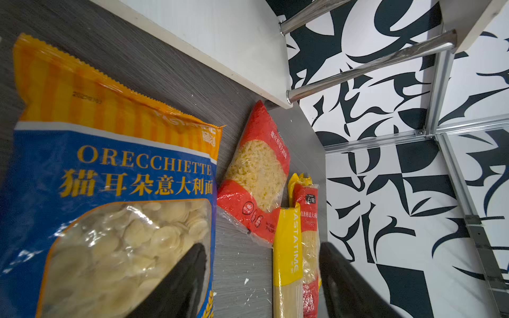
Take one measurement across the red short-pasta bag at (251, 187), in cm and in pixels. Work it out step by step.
Actual size ≈ 21.2 cm
Endpoints: (242, 229), (268, 113)
Size in the image = sqrt((268 - 242)^2 + (229 - 113)^2) = 119 px
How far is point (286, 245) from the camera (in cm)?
38.6
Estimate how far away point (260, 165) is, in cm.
32.0
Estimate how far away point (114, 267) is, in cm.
12.2
